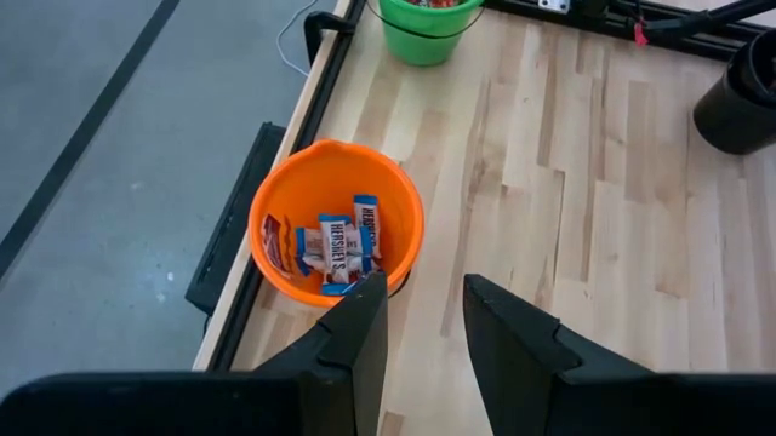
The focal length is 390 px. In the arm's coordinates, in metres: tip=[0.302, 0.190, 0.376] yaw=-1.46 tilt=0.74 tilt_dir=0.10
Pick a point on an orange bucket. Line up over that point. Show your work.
Orange bucket: at (337, 170)
Spot straight below the gripper: (398, 362)
Offset right in the picture: about -0.070 m
Offset up in the picture: about 0.198 m
Picture right, in the arm's axes = (cos(yaw), sin(yaw)) = (cos(-1.46), sin(-1.46)) = (0.111, -0.994)
Picture up, in the arm's axes = (-sin(yaw), cos(yaw)) = (0.994, 0.111)
Move = offset right * picture right + offset up * picture up = -0.070 * (0.111, -0.994) + 0.198 * (0.994, 0.111) = (0.189, 0.092) m
New position = tip + move = (0.302, 0.190) + (0.189, 0.092) = (0.491, 0.282) m
Distance to move = sqrt(0.189^2 + 0.092^2) = 0.210 m
Lined up to begin with (within 0.02 m)? 0.210 >= 0.02, so no
